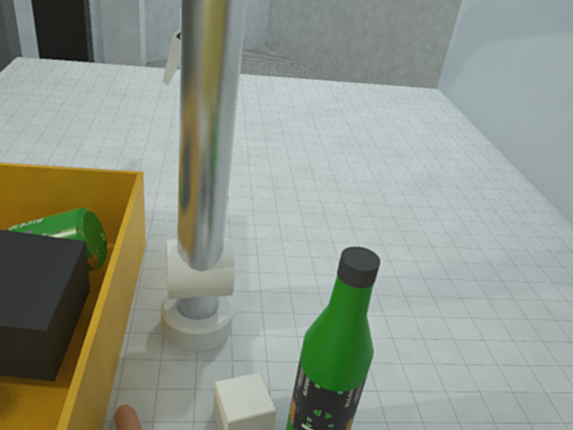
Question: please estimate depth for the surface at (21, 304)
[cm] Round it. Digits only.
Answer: 48

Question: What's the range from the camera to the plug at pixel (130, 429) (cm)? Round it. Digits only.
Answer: 48

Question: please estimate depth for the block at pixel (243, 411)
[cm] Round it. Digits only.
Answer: 48

